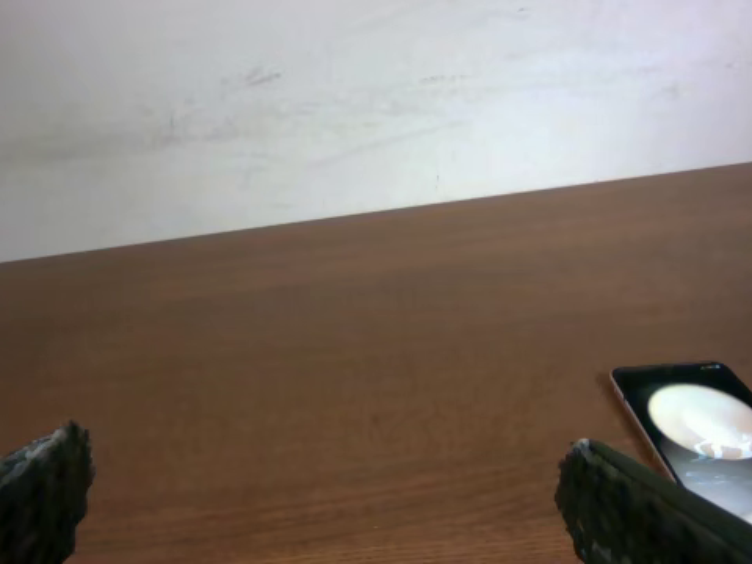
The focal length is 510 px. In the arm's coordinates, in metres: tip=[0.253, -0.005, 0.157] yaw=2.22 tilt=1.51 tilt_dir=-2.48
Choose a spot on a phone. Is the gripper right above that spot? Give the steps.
Phone: pixel (733, 456)
Where the gripper would land: below the image
Error right in the image ≈ 0.190 m
Error up in the image ≈ 0.122 m
Image right, in the arm's axes = (cos(yaw), sin(yaw)) = (cos(2.22), sin(2.22)) = (-0.605, 0.797)
Image up, in the arm's axes = (-sin(yaw), cos(yaw)) = (-0.797, -0.605)
Move = error right × image right + error up × image up = 0.190 × (-0.605, 0.797) + 0.122 × (-0.797, -0.605) = (-0.212, 0.078) m
Goal = tip + move = (0.253, -0.005) + (-0.212, 0.078) = (0.041, 0.073) m
Length of the move = √((-0.212)² + 0.078²) = 0.226 m
Lined up (within 0.02 m)? 0.226 ≥ 0.02, so no
